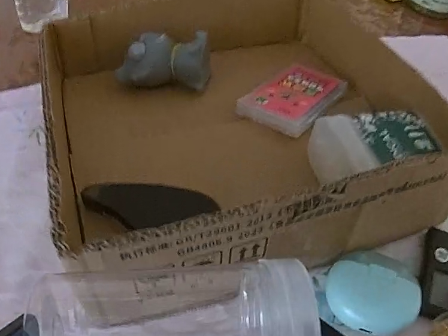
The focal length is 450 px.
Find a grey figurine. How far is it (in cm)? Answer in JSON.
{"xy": [154, 60], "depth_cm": 33.4}
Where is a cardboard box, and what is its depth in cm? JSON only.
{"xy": [174, 136], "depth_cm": 32.1}
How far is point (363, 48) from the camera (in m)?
0.319
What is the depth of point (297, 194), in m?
0.199
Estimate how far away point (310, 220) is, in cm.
21.3
